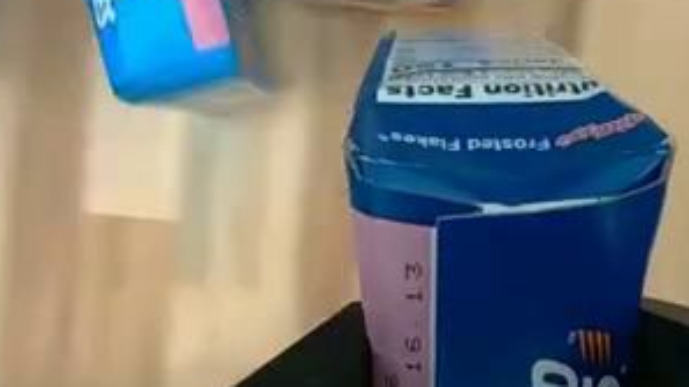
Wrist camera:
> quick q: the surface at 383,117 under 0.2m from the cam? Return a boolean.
True
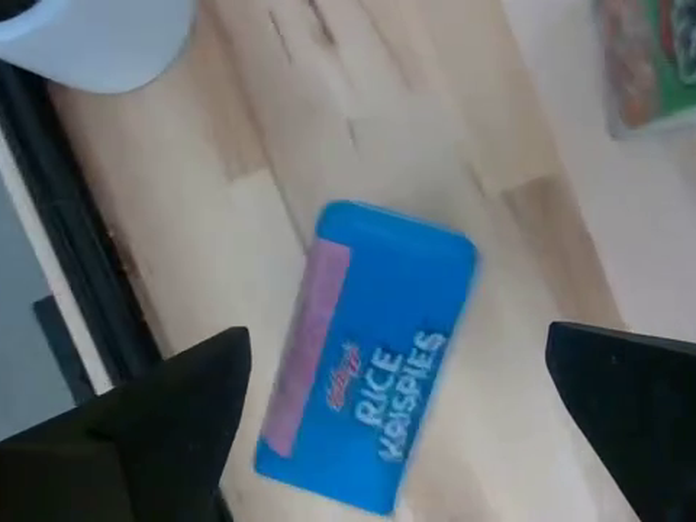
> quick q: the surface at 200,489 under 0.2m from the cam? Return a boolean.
True
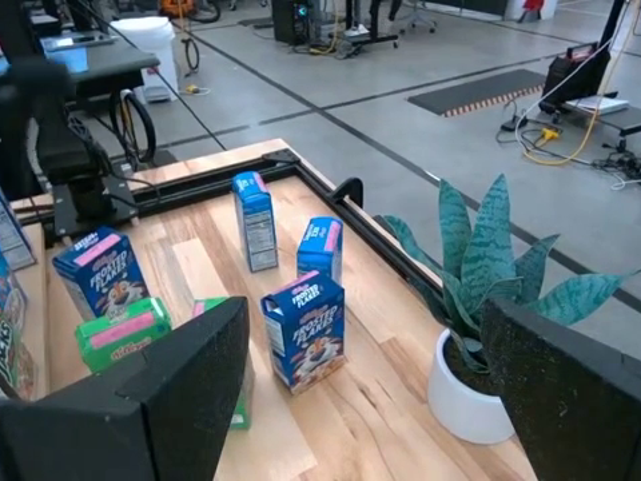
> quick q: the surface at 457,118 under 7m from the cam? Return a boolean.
True
